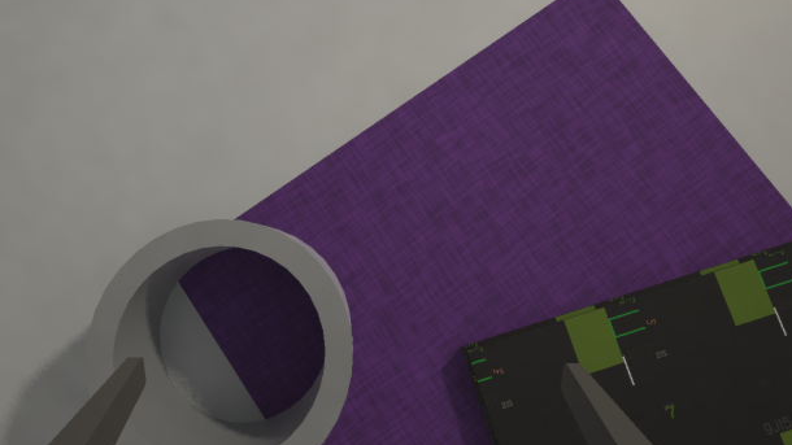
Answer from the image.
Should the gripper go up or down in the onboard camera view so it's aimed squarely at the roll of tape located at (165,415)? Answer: Down, in its own frame.
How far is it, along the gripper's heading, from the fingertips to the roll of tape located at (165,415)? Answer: Approx. 7.5 centimetres.
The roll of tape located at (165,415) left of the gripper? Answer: yep
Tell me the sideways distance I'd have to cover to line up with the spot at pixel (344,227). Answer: It's 0.4 centimetres left.
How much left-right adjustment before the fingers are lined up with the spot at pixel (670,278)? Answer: For the spot at pixel (670,278): 14.4 centimetres right.
